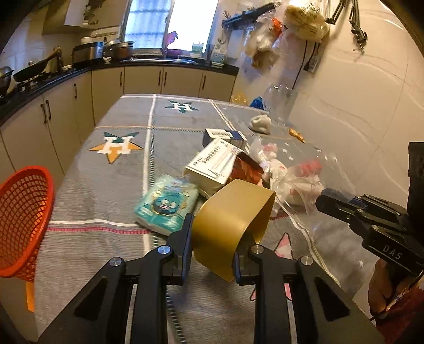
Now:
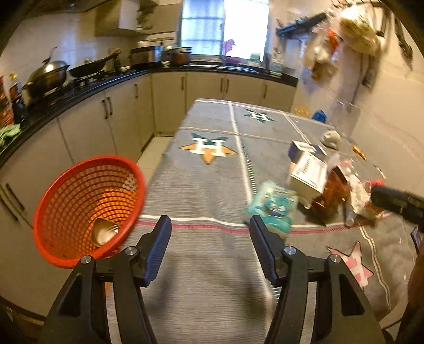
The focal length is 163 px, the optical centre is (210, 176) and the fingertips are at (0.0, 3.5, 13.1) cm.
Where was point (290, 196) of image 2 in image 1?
[185, 190]
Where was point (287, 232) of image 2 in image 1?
[174, 231]
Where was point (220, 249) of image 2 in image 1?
[107, 251]
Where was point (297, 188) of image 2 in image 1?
[196, 180]
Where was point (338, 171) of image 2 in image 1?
[245, 157]
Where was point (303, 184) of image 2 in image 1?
[200, 175]
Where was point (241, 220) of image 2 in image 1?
[131, 220]
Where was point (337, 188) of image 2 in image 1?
[243, 176]
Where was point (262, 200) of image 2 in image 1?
[153, 197]
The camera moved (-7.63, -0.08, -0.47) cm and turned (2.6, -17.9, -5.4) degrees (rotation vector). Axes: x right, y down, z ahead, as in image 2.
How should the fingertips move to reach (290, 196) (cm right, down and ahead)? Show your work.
Match in image 1: (185, 190)
Lens distortion: too large to triangulate
Estimated depth ≈ 19.5 cm
Right of the camera ≈ 10.4 cm
Down from the camera ≈ 2.7 cm
Offset = (right, down, depth) − fingertips = (10.4, 2.7, 19.5) − (0.0, 3.5, 13.1) = (10.4, -0.8, 6.4) cm
Between the fingers? no
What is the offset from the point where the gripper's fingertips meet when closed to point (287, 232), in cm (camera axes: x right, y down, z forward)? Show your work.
Match in image 1: (174, 231)
Lens distortion: too large to triangulate
Estimated depth ≈ 15.9 cm
Right of the camera ≈ 8.5 cm
Down from the camera ≈ 6.3 cm
Offset = (right, down, depth) − fingertips = (8.5, 6.3, 15.9) − (0.0, 3.5, 13.1) = (8.5, 2.8, 2.8) cm
Between the fingers? no
